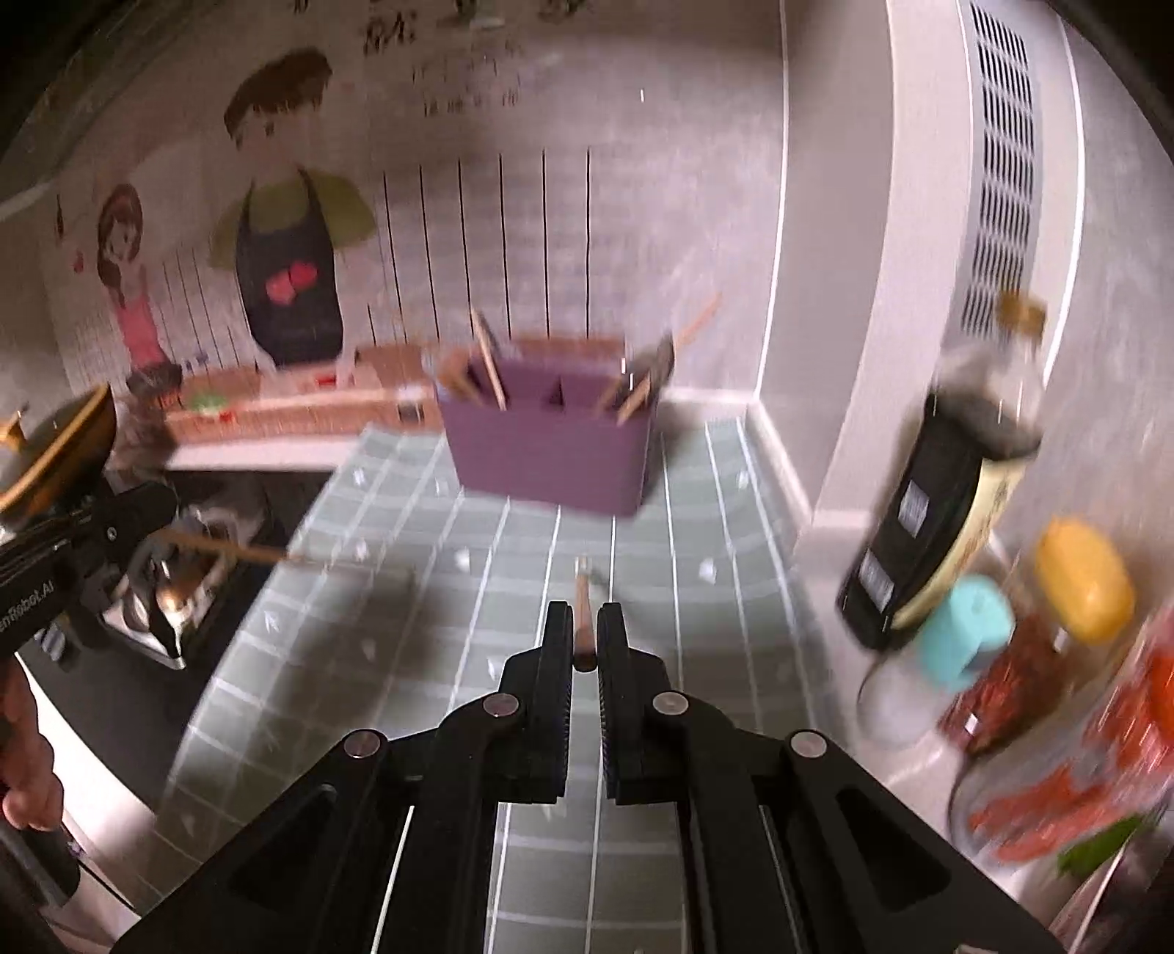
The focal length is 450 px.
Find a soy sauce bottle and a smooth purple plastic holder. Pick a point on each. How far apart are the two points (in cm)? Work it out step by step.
Soy sauce bottle: pixel (878, 588), depth ≈ 26.2 cm
Smooth purple plastic holder: pixel (548, 448), depth ≈ 37.0 cm
Gap across the image ≈ 25.6 cm
Depth gap = 37.0 - 26.2 = 10.8 cm
Straight-line distance = √(gap across the image² + depth gap²) = √(25.6² + 10.8²) = 27.8 cm
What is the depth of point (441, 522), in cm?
40.4
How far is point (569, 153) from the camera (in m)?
0.324
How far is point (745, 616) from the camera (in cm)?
31.4
